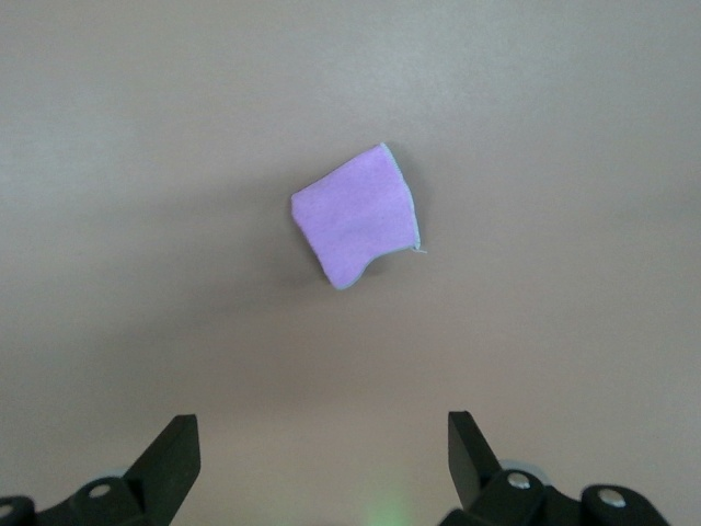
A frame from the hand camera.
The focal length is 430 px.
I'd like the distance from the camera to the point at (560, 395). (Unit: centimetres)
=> About 55.1 cm from the camera.
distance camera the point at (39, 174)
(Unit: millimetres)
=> 463 mm or so.
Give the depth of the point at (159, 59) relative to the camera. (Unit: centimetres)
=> Estimated at 42.8 cm.
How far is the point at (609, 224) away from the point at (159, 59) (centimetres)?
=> About 51.9 cm apart.
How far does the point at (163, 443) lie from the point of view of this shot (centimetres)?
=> Looks like 12.7 cm.
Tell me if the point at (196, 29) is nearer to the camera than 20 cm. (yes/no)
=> No.
